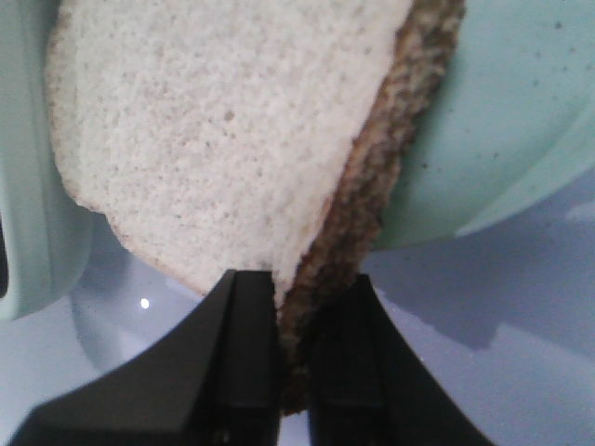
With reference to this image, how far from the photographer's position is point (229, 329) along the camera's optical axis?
90 mm

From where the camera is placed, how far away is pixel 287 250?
12.3 centimetres

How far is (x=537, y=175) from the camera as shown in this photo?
4.43 inches

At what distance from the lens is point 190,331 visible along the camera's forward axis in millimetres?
84

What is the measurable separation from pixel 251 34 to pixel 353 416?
0.338 ft

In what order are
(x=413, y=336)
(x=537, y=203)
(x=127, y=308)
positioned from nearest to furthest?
(x=537, y=203) → (x=413, y=336) → (x=127, y=308)

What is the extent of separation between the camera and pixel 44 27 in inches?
6.55

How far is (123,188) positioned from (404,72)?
11.8cm

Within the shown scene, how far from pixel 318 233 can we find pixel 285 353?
2.6 cm

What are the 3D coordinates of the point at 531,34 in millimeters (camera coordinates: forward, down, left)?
(103, -38, -52)

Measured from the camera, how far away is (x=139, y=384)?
0.070 m

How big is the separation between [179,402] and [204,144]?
0.095m

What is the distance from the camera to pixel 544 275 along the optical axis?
120 millimetres

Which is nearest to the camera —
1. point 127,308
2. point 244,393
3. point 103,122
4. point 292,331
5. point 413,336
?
point 244,393

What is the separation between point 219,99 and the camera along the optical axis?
14.0 centimetres

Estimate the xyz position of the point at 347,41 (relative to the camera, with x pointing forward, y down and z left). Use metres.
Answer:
(0.111, -0.039, -0.012)

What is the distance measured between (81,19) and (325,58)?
97mm

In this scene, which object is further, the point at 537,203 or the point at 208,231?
the point at 208,231

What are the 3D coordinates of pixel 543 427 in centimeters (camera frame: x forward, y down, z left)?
(12.9, 6.3, -6.9)

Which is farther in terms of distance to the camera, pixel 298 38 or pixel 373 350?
pixel 298 38

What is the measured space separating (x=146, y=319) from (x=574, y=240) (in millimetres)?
193

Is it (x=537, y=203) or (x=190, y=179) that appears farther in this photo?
(x=190, y=179)

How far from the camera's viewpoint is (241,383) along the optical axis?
3.03 inches
